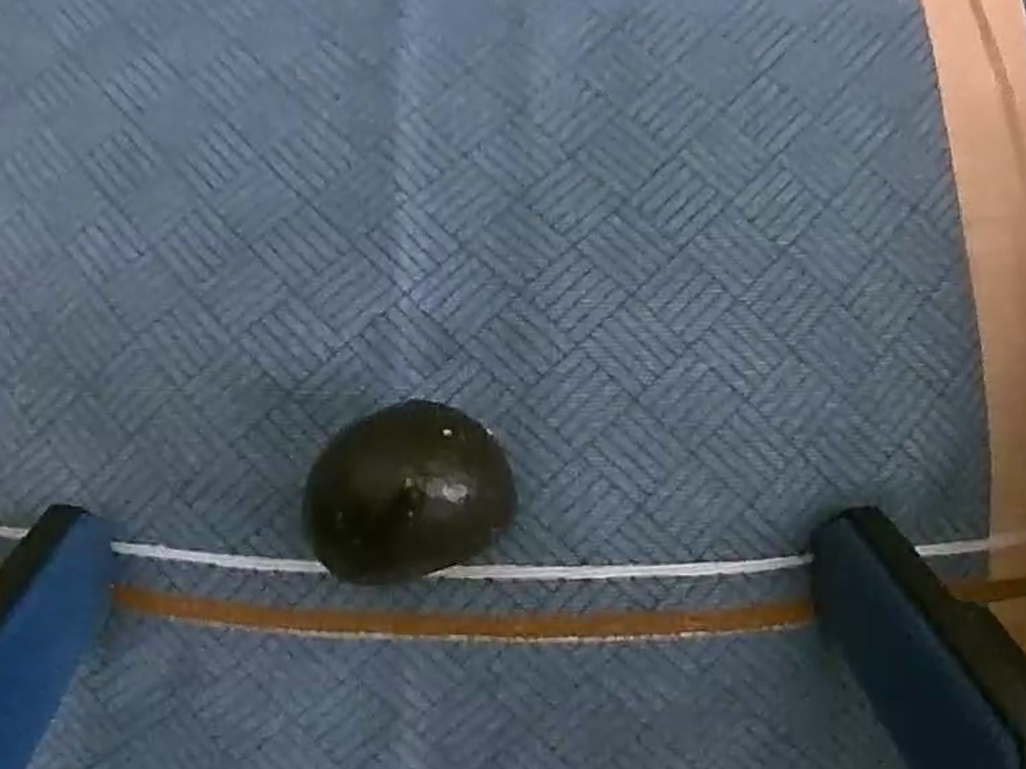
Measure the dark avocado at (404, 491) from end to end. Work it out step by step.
Real span: about 2.5 cm
Endpoints: (305, 525), (505, 458)
Apparent span = sqrt((505 - 305)^2 + (525 - 458)^2) = 211 px
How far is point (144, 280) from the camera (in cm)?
11.6
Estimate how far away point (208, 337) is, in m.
0.113
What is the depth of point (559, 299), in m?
0.114
